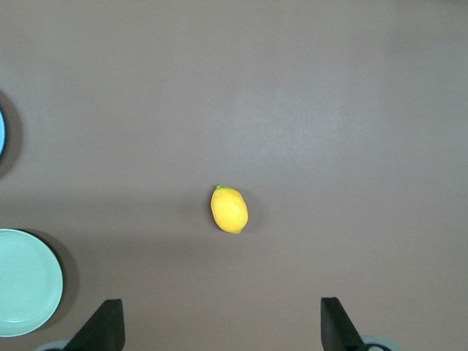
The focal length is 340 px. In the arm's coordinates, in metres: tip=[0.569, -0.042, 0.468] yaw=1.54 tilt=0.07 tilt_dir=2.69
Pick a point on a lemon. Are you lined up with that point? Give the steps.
Lemon: at (228, 207)
Going straight down, the gripper lands at: (229, 203)
Gap right in the image ≈ -0.002 m
Gap up in the image ≈ -0.007 m
Image right, in the arm's axes = (cos(yaw), sin(yaw)) = (cos(1.54), sin(1.54)) = (0.031, 1.000)
Image up, in the arm's axes = (-sin(yaw), cos(yaw)) = (-1.000, 0.031)
Move = gap right · image right + gap up · image up = -0.002 · (0.031, 1.000) + (-0.007) · (-1.000, 0.031) = (0.007, -0.002) m
Target = tip + move = (0.569, -0.042) + (0.007, -0.002) = (0.576, -0.044) m
Length of the move = √(0.007² + (-0.002)²) = 0.007 m
Lined up (within 0.02 m)? 0.007 < 0.02, so yes
